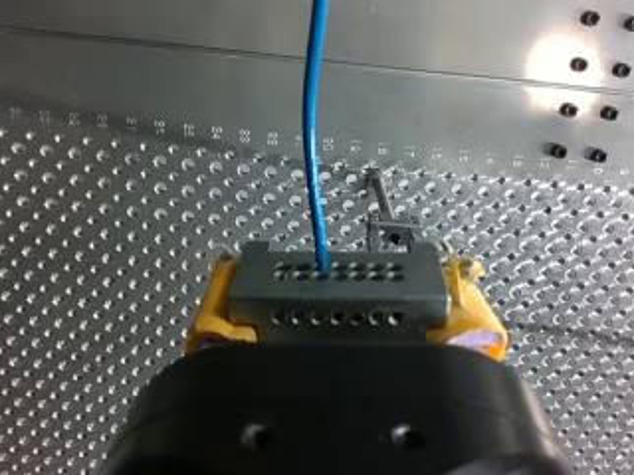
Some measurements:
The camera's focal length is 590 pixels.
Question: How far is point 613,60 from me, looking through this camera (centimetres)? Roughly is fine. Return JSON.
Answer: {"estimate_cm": 42}

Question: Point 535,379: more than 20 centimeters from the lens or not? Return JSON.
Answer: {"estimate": true}

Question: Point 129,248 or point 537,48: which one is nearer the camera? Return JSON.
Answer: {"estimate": "point 537,48"}

